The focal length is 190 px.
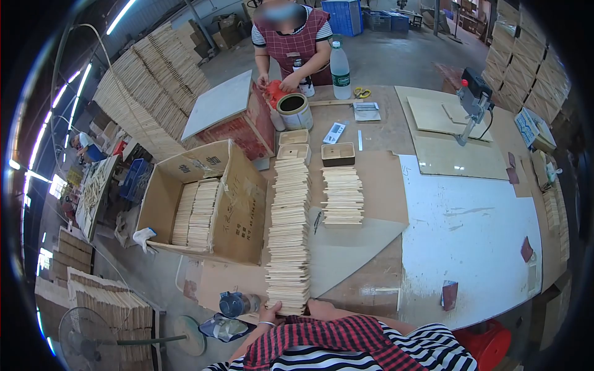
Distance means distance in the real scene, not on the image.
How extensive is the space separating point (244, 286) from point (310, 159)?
572 mm

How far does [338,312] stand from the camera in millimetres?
428

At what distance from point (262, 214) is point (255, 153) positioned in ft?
0.90

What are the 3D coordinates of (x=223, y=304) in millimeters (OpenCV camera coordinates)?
(-221, 306, 446)

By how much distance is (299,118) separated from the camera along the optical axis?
0.73 meters

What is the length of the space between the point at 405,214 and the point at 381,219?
9.3cm

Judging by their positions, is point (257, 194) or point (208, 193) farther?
point (208, 193)

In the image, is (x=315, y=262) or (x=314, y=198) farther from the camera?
(x=314, y=198)

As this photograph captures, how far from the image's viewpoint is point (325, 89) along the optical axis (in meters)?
0.93

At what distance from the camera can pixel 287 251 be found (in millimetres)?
584

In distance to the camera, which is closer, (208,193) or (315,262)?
(315,262)

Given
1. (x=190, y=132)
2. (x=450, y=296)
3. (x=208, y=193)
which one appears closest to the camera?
(x=450, y=296)

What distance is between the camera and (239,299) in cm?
47.9

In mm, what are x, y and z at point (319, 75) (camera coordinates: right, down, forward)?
(107, -721, 966)

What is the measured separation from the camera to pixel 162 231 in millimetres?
649

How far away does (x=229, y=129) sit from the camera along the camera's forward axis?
0.64 metres

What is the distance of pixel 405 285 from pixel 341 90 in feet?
3.06

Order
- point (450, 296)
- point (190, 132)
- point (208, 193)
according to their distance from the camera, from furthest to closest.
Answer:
point (208, 193) → point (190, 132) → point (450, 296)

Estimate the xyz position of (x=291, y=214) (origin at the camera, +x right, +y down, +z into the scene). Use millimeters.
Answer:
(-32, 60, 636)

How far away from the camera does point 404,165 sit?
666mm

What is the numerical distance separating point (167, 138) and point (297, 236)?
146.8 centimetres

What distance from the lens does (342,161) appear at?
2.377 ft

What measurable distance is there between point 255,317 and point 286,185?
508 millimetres
